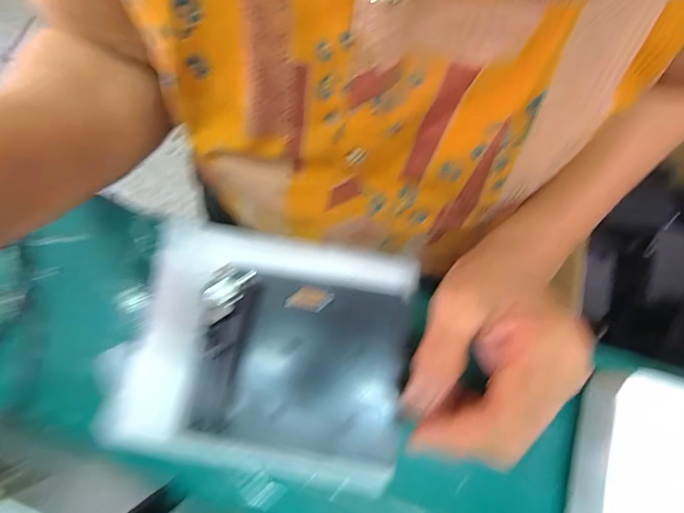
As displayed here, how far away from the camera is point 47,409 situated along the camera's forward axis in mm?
231

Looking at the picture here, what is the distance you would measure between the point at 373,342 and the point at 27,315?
239 mm

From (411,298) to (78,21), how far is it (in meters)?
0.274

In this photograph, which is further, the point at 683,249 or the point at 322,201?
the point at 683,249

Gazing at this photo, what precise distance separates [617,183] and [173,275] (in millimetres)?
316

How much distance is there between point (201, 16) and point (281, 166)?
99mm

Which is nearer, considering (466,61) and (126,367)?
(466,61)

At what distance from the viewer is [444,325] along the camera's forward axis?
0.626ft

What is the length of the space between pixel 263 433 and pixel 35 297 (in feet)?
0.612

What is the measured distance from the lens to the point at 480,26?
0.153m

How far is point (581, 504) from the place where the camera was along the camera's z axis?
200 mm

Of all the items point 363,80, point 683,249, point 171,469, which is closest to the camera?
point 363,80

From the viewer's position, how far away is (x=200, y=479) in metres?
0.215

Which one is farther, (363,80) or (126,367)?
(126,367)

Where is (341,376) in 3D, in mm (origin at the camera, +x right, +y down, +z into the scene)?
(-1, 79, 239)

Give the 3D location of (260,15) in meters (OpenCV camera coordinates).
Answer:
(-0.038, -0.113, 0.169)

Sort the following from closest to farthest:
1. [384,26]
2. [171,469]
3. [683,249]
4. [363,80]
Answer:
[384,26] < [363,80] < [171,469] < [683,249]

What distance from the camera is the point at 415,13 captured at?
6.09 inches

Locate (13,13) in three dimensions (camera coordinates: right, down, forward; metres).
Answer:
(-1.169, -0.866, 1.283)

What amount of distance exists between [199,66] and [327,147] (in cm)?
8.4

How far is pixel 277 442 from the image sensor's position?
22.7 cm

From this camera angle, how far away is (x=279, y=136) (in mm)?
228

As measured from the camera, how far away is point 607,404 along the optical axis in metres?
0.204
